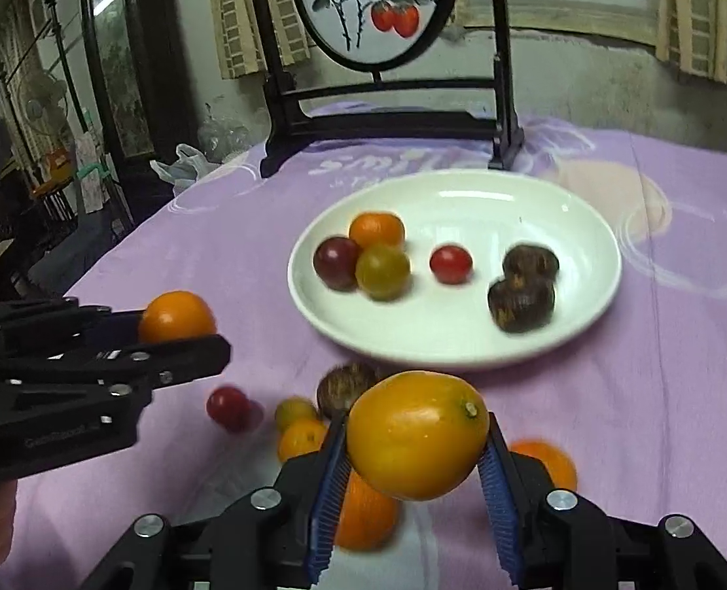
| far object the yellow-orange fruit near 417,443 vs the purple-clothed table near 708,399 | the purple-clothed table |
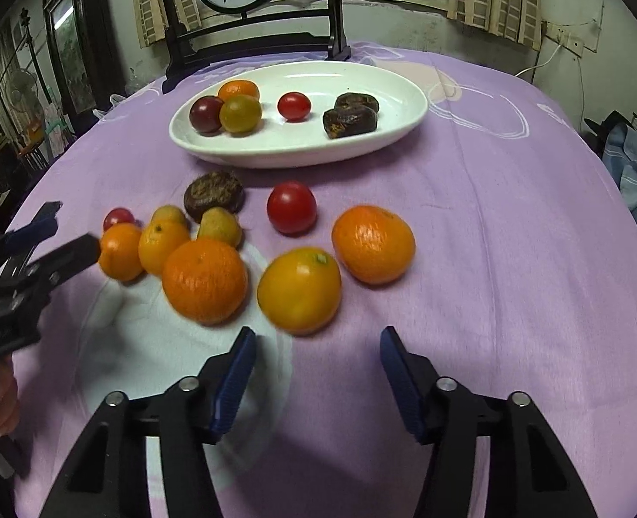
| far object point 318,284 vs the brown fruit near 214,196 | the brown fruit near 214,196 |
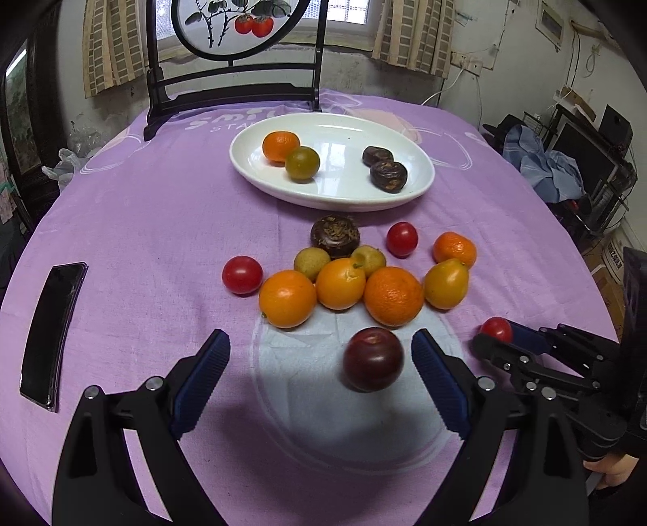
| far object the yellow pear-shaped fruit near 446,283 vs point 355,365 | the yellow pear-shaped fruit near 446,283 |
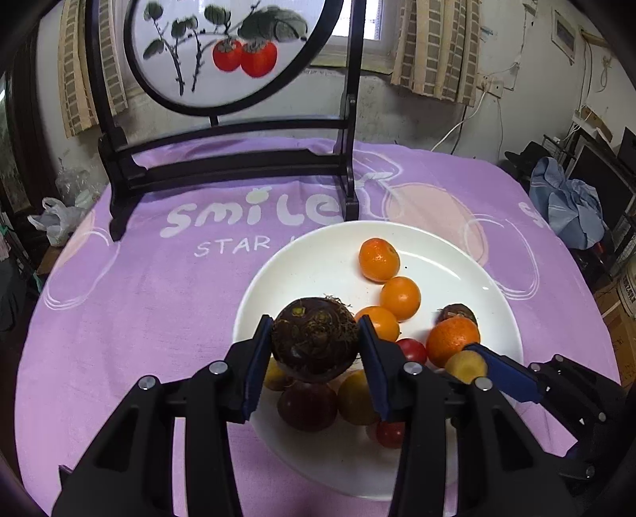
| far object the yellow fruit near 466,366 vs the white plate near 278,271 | the white plate |
